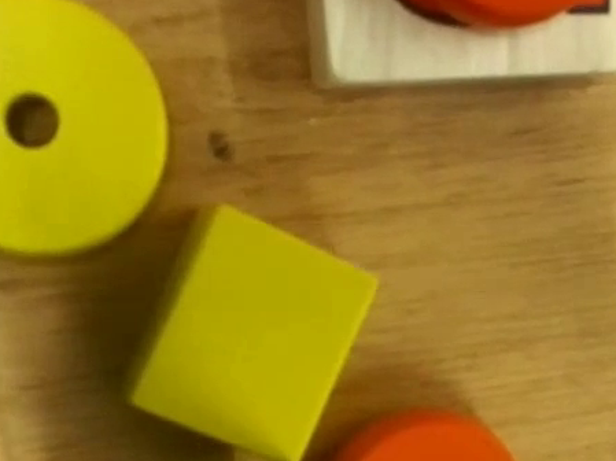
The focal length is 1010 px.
<question>Where, right or left, would the yellow disc be in a top-bottom flipped copy of the picture?
(A) right
(B) left</question>
<answer>(B) left</answer>
<question>Which direction, right or left, must x grow across the image so that the yellow cube at (262, 309) gets a larger x than the yellow disc?
(A) right
(B) left</question>
<answer>(A) right</answer>
<question>If pixels are streamed from the bottom row upward, does the yellow disc arrive before the yellow cube at (262, 309)?
(A) no
(B) yes</question>
<answer>(A) no</answer>
<question>If a level laser beam moves downward across the image from its top, which of the yellow disc or the yellow cube at (262, 309) does it cross first?
(A) the yellow cube
(B) the yellow disc</question>
<answer>(B) the yellow disc</answer>
